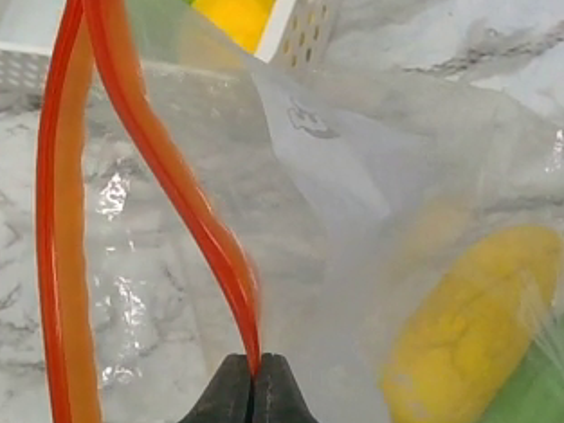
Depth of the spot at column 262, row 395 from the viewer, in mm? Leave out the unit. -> 116
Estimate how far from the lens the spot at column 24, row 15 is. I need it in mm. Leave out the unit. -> 545
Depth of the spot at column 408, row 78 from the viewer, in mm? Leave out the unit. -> 421
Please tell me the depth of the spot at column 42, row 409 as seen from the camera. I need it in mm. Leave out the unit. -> 422
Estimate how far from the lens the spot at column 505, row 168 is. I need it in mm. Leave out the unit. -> 372
